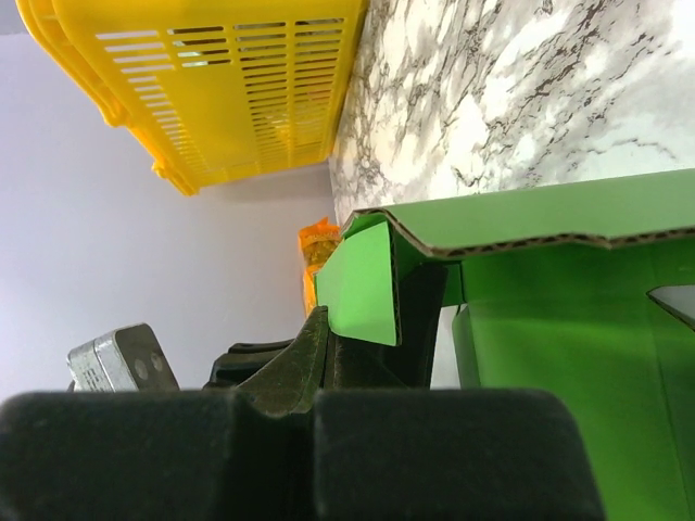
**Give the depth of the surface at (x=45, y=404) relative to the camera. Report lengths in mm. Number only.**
34

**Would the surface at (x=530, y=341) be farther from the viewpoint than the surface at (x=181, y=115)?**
No

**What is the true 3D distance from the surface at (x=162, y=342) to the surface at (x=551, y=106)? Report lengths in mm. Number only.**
713

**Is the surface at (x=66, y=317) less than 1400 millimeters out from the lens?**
Yes

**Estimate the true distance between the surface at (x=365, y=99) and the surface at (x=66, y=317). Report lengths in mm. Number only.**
613

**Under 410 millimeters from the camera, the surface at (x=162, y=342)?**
No

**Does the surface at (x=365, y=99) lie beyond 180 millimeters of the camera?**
Yes

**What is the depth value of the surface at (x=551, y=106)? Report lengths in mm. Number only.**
141

